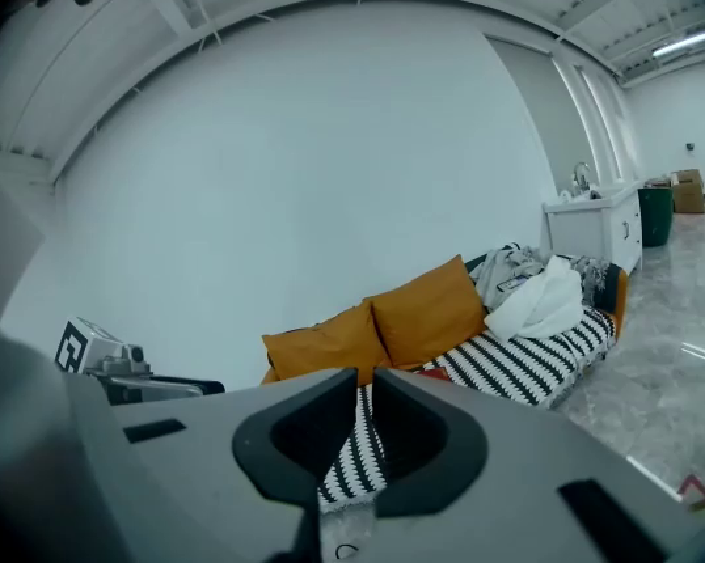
What's the depth to the spot at pixel <389, 271>? A rough figure will do.
around 99 centimeters
I want to know how far the spot at pixel <406, 109> is from the camera. A rough figure will do.
around 85 centimeters
Say the depth of the spot at pixel <388, 111>. A rough figure will do.
around 85 centimeters
Tell me how far into the scene the spot at pixel <267, 249> sits, measured from the camera. A rough figure will do.
around 94 centimeters
